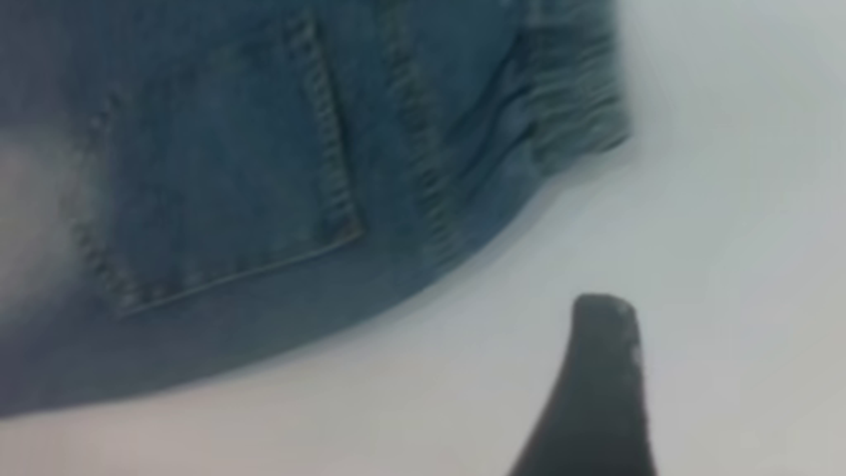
<question>I'm wondering whether the back pocket is less wide than 30 cm. Write 1 for yes and 0 for no.</question>
<answer>1</answer>
